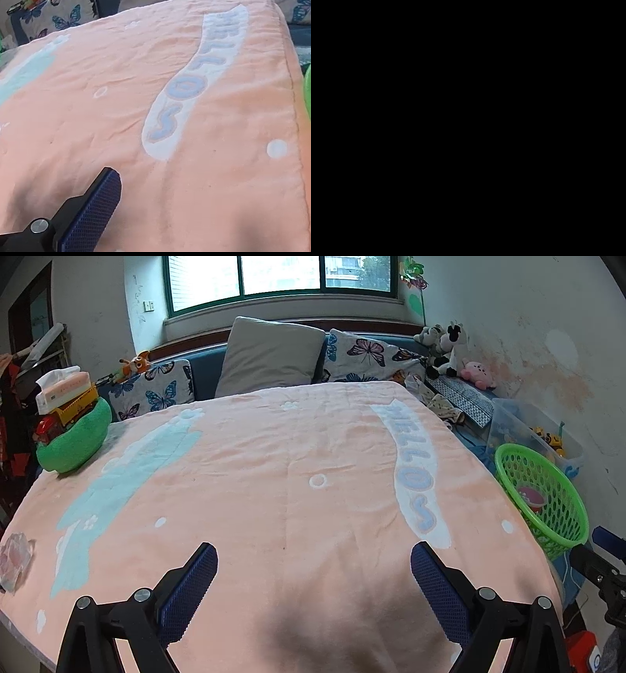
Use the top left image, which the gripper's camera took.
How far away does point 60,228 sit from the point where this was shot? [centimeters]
8.0 centimeters.

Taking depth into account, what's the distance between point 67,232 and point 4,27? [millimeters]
The distance is about 2250 millimeters.

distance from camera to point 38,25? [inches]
It's 57.1 inches away.

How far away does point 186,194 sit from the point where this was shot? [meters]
Roughly 0.235 meters.

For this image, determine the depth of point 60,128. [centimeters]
37.9 centimeters from the camera.

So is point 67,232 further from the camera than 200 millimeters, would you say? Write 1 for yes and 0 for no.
0

